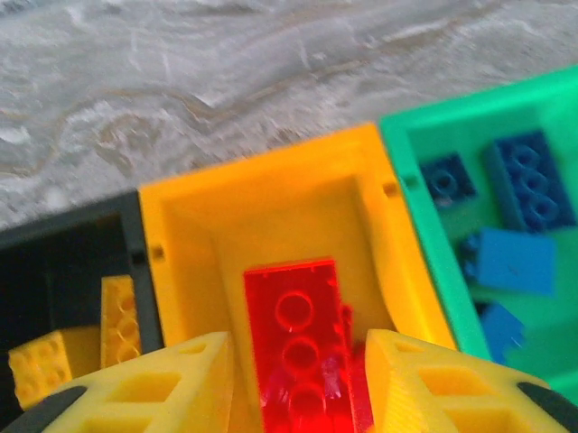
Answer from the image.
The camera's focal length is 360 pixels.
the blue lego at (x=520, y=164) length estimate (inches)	2.3
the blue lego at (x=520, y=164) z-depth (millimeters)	213
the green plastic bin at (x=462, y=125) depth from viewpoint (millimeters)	179
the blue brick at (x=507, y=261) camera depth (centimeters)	19.2
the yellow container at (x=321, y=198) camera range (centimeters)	22.5
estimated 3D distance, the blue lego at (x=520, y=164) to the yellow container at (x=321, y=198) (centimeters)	12.2
